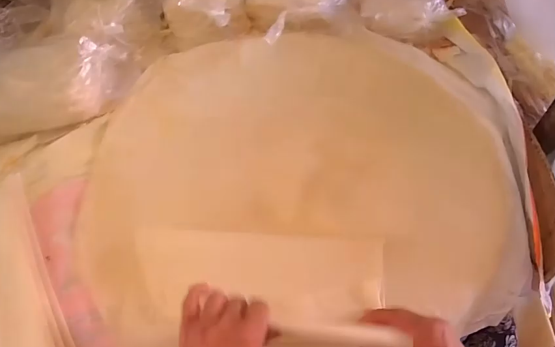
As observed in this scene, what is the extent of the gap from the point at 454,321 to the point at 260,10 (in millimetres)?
585

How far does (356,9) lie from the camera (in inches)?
26.37

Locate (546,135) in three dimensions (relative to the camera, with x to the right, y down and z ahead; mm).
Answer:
(405, -80, 517)

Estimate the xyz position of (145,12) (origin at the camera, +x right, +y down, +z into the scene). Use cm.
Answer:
(-23.3, -30.1, 66.1)

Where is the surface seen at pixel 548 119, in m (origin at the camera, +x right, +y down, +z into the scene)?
(0.406, -0.106, 0.510)

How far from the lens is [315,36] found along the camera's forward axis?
646 millimetres

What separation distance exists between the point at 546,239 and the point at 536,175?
0.092 metres

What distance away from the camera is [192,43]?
2.194ft

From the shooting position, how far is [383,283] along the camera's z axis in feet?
1.434

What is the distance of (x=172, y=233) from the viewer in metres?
0.466

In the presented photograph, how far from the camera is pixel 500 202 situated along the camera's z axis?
50.6cm

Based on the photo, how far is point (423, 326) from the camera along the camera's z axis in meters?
0.334

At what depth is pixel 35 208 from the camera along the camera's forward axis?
501 mm

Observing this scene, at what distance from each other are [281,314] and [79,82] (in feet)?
1.431

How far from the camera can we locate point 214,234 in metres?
0.463
